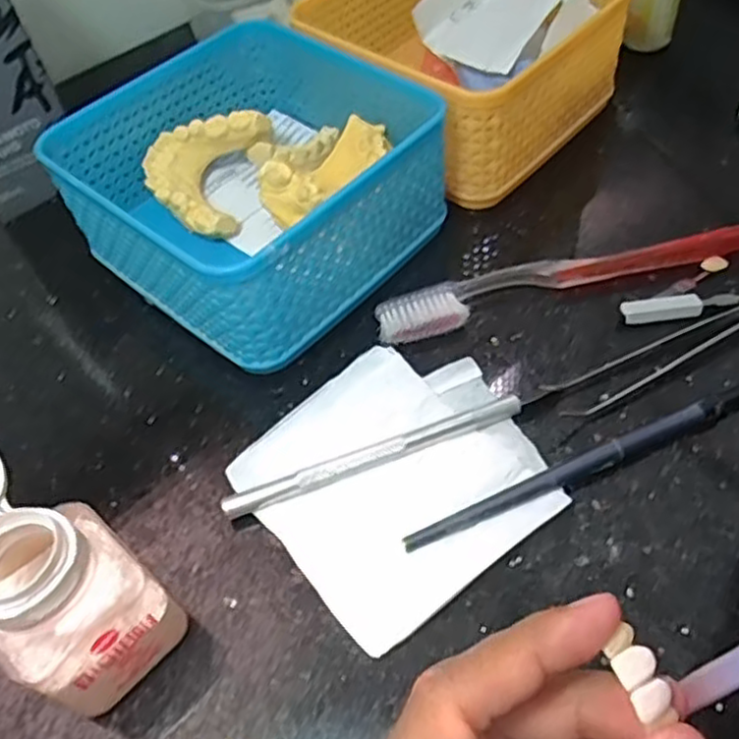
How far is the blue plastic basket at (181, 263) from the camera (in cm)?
31.9
